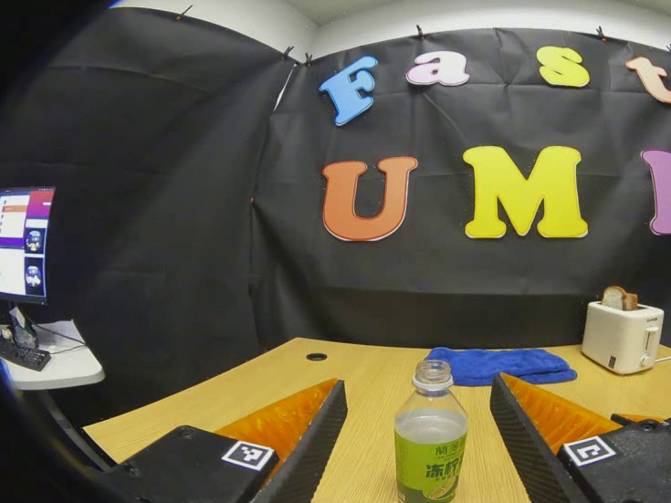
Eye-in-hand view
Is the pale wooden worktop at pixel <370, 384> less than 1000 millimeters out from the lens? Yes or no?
Yes
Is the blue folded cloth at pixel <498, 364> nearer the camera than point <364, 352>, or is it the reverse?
The blue folded cloth at pixel <498, 364> is in front.
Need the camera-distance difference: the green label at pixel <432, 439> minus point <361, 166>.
Something like -731 millimeters.
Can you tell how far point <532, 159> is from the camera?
The depth is 626 millimeters.
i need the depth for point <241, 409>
About 415 millimeters.
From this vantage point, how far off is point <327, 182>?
Point <327, 182> sits about 927 millimeters away.
